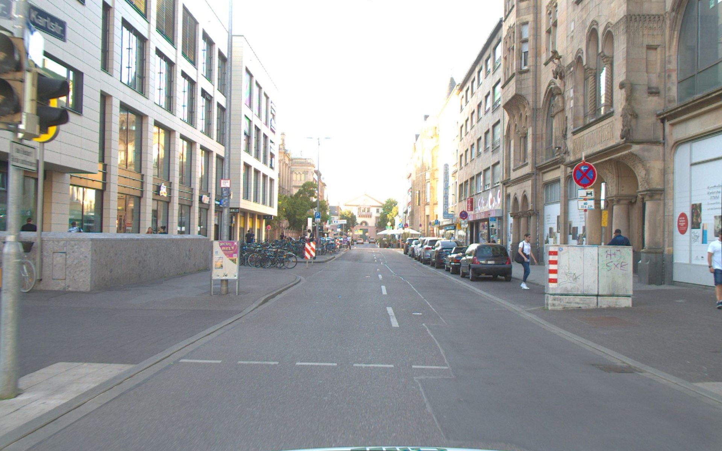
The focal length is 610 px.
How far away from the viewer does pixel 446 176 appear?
68.7m

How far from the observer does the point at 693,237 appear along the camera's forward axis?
18.2 metres

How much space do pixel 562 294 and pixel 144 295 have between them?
400 inches

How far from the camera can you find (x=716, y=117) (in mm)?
16926

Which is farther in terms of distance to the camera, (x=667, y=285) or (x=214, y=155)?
(x=214, y=155)

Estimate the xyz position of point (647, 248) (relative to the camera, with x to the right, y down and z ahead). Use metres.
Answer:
(9.16, 0.84, 19.83)

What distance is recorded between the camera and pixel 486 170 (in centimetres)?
4933

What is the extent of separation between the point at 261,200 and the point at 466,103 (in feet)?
79.1

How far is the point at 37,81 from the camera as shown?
5731mm

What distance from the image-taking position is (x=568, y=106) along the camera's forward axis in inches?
1006

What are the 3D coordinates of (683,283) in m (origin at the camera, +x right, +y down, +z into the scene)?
(9.72, 1.81, 18.67)

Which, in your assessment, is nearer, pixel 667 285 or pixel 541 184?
pixel 667 285

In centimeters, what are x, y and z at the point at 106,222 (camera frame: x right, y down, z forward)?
(-1338, 4, 3114)

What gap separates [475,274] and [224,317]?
13175 millimetres

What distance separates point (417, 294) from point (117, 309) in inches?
338

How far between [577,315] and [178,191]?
33.8 metres

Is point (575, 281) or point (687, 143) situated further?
point (687, 143)

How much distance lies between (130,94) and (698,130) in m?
28.0

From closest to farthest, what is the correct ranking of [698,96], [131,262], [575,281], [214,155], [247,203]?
[575,281]
[131,262]
[698,96]
[214,155]
[247,203]

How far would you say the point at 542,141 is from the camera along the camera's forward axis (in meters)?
33.9

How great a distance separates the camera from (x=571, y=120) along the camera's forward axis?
25.0m

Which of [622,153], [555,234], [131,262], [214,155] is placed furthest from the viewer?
[214,155]

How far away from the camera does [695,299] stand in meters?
15.7
